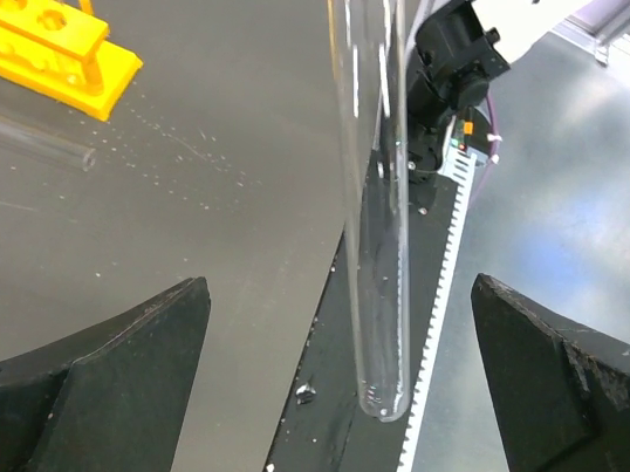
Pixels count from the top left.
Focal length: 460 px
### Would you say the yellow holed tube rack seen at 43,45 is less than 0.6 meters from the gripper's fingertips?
Yes.

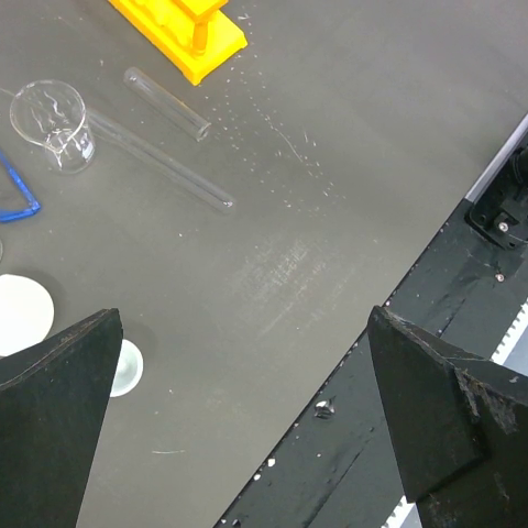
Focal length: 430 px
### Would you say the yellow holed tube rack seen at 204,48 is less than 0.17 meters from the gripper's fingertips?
No.

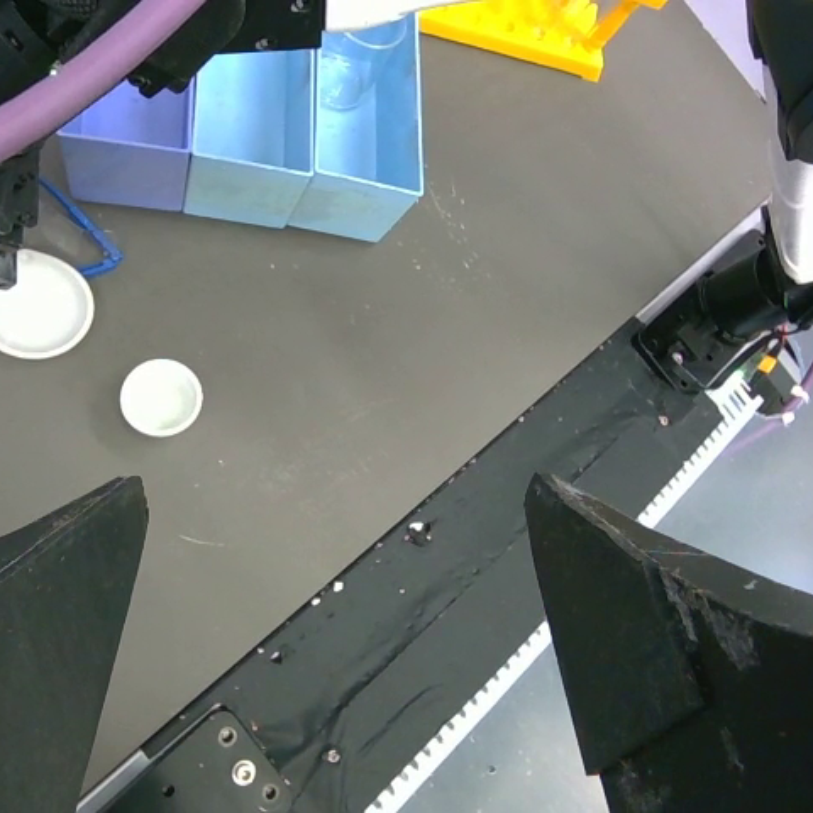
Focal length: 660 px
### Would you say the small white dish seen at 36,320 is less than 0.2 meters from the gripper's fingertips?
No.

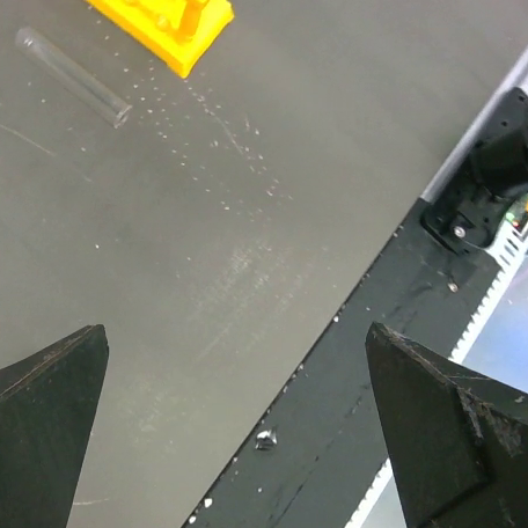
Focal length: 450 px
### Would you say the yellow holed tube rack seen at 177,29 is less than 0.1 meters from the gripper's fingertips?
No.

